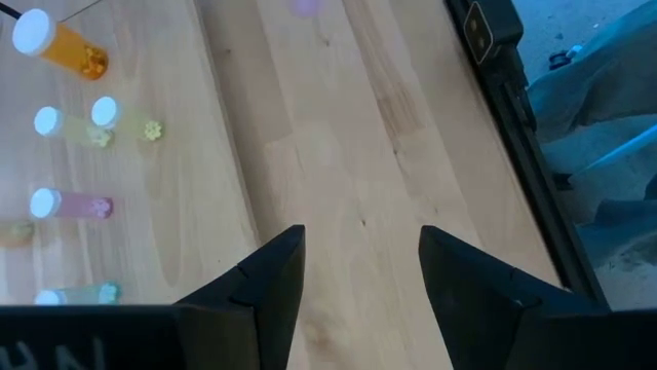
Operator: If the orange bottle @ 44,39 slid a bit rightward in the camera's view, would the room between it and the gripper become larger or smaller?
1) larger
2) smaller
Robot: 2)
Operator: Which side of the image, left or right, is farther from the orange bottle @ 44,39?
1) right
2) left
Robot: 1)
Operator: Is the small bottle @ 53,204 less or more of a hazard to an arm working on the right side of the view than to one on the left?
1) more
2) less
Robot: 2)
